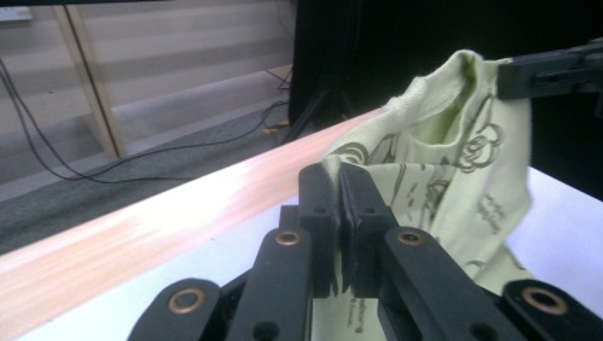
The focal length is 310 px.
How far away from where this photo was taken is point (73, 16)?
3.169ft

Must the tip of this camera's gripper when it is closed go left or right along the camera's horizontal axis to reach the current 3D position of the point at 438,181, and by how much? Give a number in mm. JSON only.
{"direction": "right", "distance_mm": 72}

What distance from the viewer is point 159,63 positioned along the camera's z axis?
4.010ft

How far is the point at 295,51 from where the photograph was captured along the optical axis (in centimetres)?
121.9

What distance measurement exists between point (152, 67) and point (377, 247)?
136.0 centimetres

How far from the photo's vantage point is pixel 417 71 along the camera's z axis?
109.2cm

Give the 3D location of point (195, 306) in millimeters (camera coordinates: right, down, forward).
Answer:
(-20, 25, 57)

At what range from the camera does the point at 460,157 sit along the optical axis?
193 mm

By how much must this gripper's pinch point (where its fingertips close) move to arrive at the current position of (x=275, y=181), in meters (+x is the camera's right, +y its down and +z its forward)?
(-0.043, 0.006, 0.264)

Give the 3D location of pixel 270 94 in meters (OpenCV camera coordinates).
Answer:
(-0.194, -0.469, 1.916)

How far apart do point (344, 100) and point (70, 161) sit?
1.193 m

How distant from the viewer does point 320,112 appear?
1428mm

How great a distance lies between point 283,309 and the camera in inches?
2.06

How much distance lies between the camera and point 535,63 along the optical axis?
0.613 feet

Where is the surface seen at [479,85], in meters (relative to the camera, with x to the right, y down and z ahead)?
(0.110, -0.052, 0.190)

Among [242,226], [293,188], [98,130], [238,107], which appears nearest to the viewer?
[242,226]

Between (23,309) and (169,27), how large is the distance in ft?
3.866

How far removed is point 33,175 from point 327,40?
1.272 m

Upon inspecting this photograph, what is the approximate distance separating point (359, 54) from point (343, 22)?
0.164 meters

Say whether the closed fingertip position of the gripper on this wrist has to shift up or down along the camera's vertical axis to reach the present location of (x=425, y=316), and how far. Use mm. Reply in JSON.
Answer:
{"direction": "down", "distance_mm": 18}

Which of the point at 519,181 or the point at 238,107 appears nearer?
the point at 519,181

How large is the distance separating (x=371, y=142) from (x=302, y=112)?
50.78 inches

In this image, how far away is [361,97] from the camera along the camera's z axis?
1.355 metres

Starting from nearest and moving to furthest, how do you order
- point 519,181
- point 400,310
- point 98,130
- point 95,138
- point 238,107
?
point 400,310 → point 519,181 → point 98,130 → point 95,138 → point 238,107

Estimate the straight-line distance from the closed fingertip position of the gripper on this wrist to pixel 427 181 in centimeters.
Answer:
9.1

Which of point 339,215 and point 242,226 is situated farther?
point 242,226

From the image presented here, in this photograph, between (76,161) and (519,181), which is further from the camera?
(76,161)
